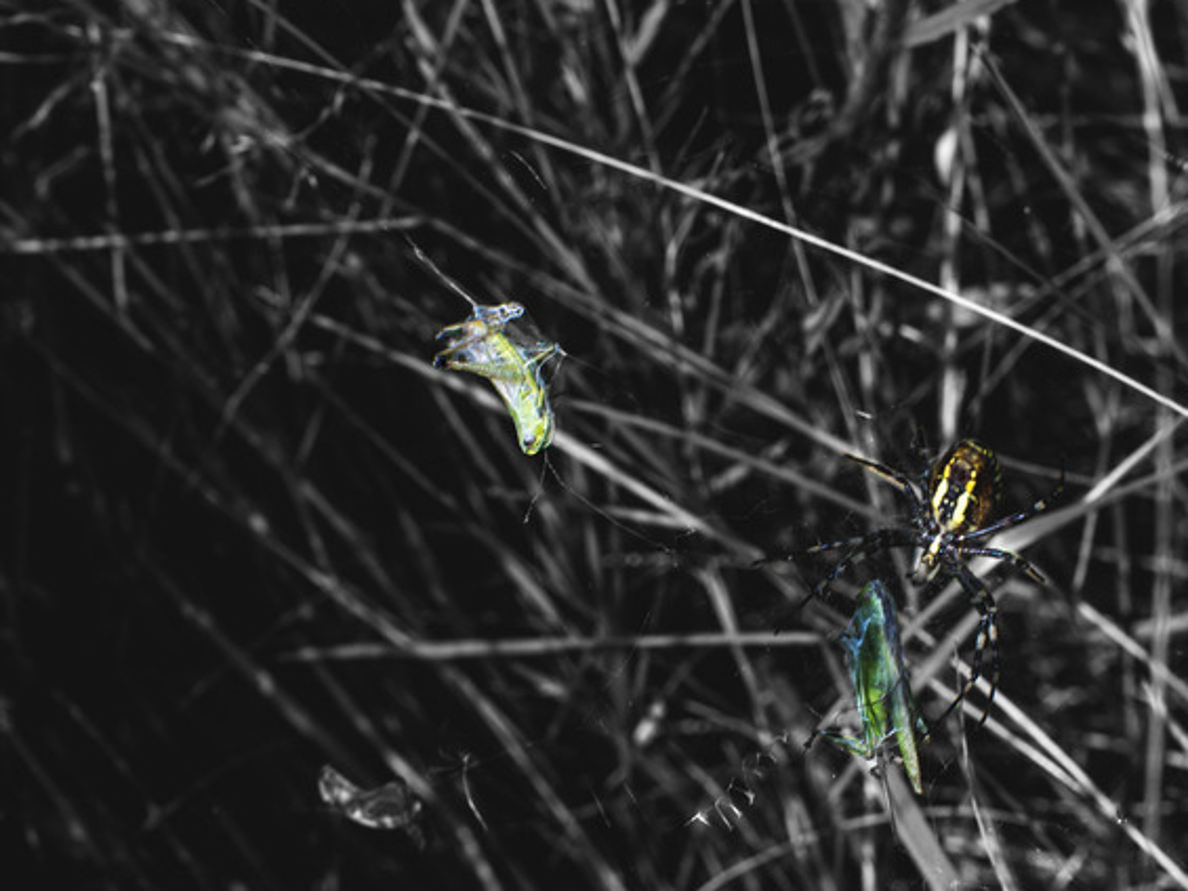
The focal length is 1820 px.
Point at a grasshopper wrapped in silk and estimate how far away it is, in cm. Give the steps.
Location: (879, 686)
Endpoints: (867, 583), (917, 793)
Apparent size = √((917 - 867)² + (793 - 583)²) = 216 px
True size ≈ 3.1 cm
Depth = focal length · true size / apparent size = 1820 · 3.1 / 216 = 26.1 cm
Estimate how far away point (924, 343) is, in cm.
33.6
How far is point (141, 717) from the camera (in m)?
0.33
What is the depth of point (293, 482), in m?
0.32
